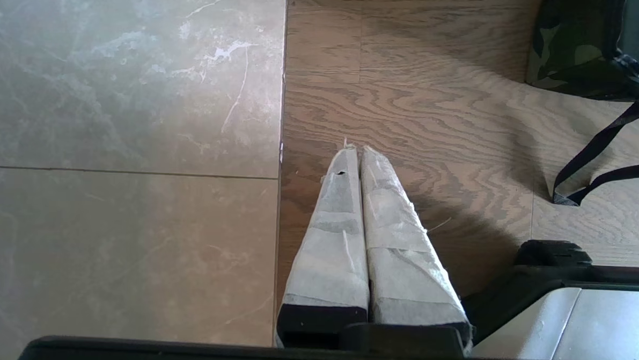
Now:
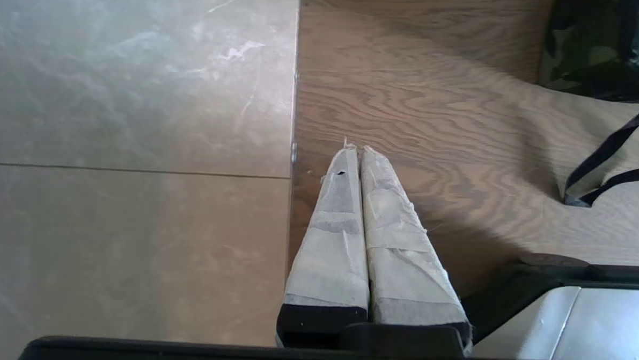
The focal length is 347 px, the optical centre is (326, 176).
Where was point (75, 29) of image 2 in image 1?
[60, 29]
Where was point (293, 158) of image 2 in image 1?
[281, 158]
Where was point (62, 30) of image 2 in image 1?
[47, 31]
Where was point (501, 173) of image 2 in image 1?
[490, 172]
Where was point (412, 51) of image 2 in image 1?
[400, 50]
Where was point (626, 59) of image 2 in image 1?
[610, 58]
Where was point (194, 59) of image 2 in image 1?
[181, 59]
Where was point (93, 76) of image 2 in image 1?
[78, 77]
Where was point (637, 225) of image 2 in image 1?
[624, 223]
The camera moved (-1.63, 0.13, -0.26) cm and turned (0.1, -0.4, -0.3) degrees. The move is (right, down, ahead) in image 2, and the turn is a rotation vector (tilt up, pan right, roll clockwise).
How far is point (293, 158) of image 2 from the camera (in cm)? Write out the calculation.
Match in image 1: (281, 158)
Lens distortion: small
Without the rotation = (281, 158) rotated by (-0.1, 0.4, 0.3) degrees = (284, 158)
Shift in x = 284 − 293 = -9 px, too small to triangulate
Depth by eye ≈ 61.0 cm
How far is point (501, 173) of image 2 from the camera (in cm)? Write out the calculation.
Match in image 1: (490, 172)
Lens distortion: small
Without the rotation = (490, 172) rotated by (-0.1, 0.4, 0.3) degrees = (493, 173)
Shift in x = 493 − 501 = -8 px, too small to triangulate
Depth by eye ≈ 60.2 cm
